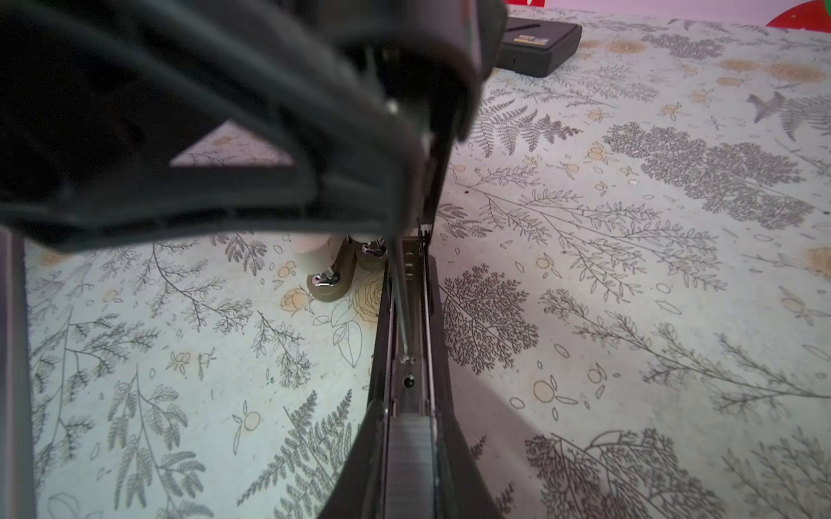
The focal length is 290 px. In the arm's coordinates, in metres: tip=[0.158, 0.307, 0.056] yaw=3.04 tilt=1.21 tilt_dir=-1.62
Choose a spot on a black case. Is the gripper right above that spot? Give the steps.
Black case: pixel (538, 42)
Where the gripper would land: (407, 418)
Offset right in the image ~ 0.148 m
Offset up in the image ~ 0.353 m
Image right, in the arm's axes = (cos(yaw), sin(yaw)) = (cos(3.04), sin(3.04)) = (-0.995, 0.101)
Image up, in the arm's axes = (-sin(yaw), cos(yaw)) = (-0.101, -0.995)
Move = offset right * image right + offset up * image up = 0.148 * (-0.995, 0.101) + 0.353 * (-0.101, -0.995) = (-0.183, -0.336) m
Goal = tip + move = (0.158, 0.307) + (-0.183, -0.336) = (-0.025, -0.029) m
Length of the move = sqrt((-0.183)**2 + (-0.336)**2) = 0.383 m
Lined up (within 0.02 m)? 0.383 >= 0.02, so no
